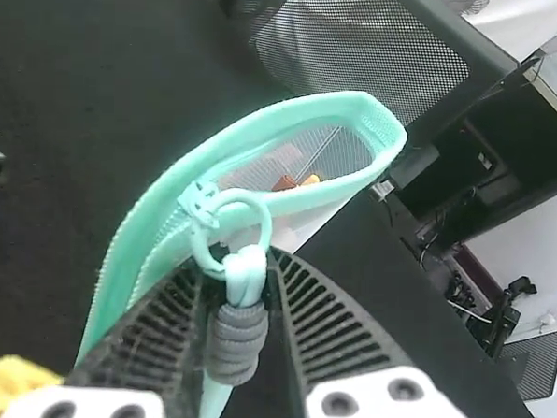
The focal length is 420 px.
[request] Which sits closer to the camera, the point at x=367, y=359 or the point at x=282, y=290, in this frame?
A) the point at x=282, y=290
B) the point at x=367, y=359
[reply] B)
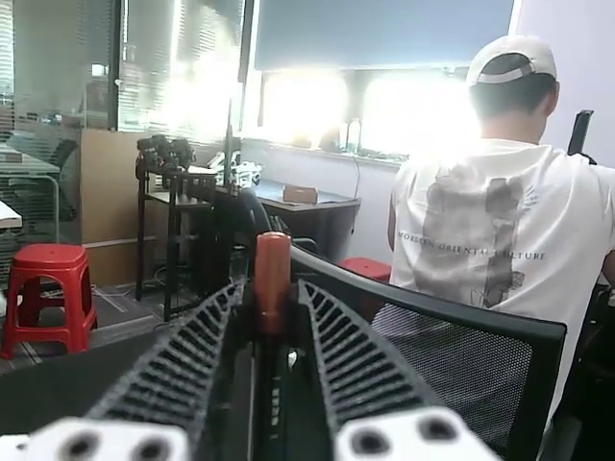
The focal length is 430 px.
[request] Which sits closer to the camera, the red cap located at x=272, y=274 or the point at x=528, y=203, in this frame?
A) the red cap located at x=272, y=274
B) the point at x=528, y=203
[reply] A)
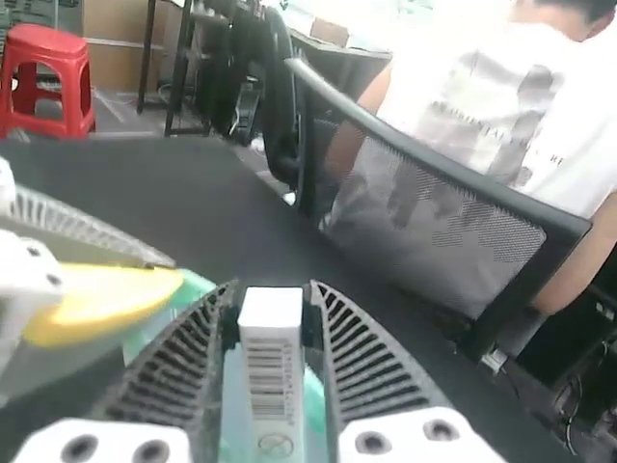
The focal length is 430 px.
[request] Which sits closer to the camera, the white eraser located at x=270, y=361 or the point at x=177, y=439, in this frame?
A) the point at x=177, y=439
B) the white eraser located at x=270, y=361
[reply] A)
